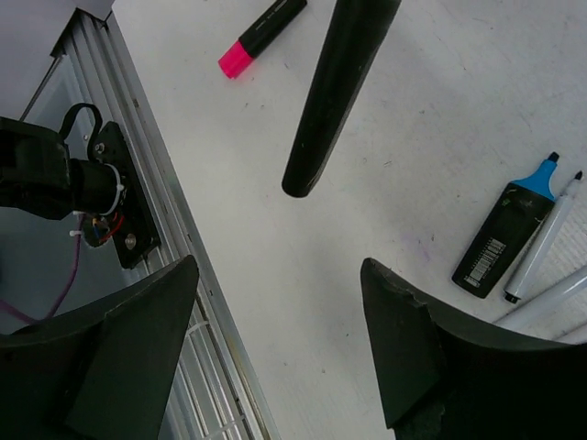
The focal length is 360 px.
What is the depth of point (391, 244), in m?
0.274
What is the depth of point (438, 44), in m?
0.266
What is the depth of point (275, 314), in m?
0.325
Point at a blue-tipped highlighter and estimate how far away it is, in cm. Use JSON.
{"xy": [525, 203], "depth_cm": 21.6}
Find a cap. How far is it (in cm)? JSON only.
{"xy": [235, 60], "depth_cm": 35.7}
